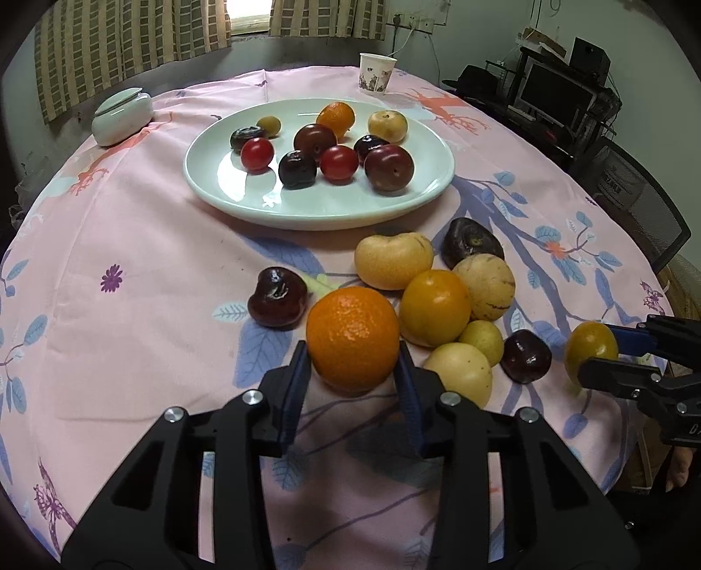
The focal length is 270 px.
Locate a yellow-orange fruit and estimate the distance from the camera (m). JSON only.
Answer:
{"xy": [435, 307], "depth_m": 0.118}

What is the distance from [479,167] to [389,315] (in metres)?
0.265

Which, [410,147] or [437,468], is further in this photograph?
[410,147]

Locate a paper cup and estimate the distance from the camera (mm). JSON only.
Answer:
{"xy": [377, 74], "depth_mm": 397}

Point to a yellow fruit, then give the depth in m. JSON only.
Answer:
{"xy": [393, 260], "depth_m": 0.142}

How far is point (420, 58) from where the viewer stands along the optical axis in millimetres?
963

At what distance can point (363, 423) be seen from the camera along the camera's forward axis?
0.375 ft

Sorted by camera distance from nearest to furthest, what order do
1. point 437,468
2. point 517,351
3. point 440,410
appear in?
1. point 440,410
2. point 437,468
3. point 517,351

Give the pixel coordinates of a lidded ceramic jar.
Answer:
(121, 117)

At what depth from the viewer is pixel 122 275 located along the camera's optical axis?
15.1 centimetres

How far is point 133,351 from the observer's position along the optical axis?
0.394ft

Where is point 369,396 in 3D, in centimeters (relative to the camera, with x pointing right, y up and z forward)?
(1.0, -5.8, 12.3)

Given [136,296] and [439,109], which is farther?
[439,109]

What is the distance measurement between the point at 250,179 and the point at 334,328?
0.579ft

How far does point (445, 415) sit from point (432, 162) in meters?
0.236

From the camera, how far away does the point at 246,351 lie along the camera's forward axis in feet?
0.434

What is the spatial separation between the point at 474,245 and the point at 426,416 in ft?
0.431

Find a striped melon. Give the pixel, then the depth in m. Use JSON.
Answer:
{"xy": [484, 287], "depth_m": 0.130}

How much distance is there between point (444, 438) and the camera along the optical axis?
6.4 centimetres

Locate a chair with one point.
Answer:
(635,197)

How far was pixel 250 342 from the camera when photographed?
0.136 metres

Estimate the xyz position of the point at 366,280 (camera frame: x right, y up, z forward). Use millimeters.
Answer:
(9, -1, 151)

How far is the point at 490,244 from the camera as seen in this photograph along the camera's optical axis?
172mm
